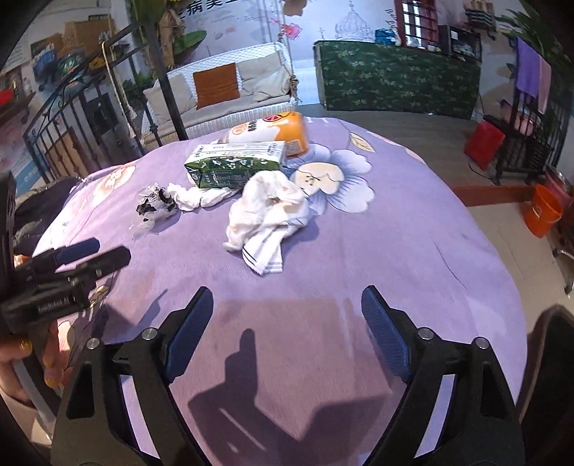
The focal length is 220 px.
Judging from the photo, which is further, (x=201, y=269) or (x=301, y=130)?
(x=301, y=130)

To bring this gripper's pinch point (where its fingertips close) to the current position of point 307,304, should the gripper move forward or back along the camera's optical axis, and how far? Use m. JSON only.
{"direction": "forward", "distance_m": 0.031}

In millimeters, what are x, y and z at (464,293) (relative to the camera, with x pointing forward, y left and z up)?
(127, -136, -47)

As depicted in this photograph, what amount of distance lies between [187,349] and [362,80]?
231.2cm

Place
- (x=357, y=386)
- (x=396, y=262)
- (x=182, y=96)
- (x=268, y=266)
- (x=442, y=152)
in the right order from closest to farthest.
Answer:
(x=357, y=386) < (x=396, y=262) < (x=268, y=266) < (x=442, y=152) < (x=182, y=96)

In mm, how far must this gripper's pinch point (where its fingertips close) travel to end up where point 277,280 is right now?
57

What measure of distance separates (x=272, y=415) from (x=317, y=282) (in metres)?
0.109

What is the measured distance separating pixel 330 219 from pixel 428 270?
10.9 centimetres

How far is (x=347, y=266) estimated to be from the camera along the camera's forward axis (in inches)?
7.03

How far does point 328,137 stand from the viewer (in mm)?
317

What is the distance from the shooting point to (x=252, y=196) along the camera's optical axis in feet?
0.668

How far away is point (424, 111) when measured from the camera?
1.780m

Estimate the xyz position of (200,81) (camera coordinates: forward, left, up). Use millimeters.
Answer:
(1397, 724, 1237)

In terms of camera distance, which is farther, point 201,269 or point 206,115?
point 206,115

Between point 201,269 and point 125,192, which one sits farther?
point 125,192

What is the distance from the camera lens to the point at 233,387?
11.8 centimetres

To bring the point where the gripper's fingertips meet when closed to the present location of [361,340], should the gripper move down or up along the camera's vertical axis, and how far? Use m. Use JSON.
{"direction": "down", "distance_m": 0.036}

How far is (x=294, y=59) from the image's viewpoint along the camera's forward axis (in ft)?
6.161

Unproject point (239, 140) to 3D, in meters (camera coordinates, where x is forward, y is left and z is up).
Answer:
(0.270, 0.066, 0.121)

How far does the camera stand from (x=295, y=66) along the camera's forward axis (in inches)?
76.52

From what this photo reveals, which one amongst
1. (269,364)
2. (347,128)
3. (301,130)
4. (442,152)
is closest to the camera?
(269,364)

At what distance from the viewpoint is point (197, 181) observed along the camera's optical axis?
0.265m

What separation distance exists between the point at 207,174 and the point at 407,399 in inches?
10.80

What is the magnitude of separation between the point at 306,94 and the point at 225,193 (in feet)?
8.135

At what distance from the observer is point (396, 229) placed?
7.47 inches

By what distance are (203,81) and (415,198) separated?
6.175 feet

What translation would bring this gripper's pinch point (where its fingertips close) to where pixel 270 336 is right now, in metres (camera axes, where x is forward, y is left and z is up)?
(0.016, 0.014, -0.037)
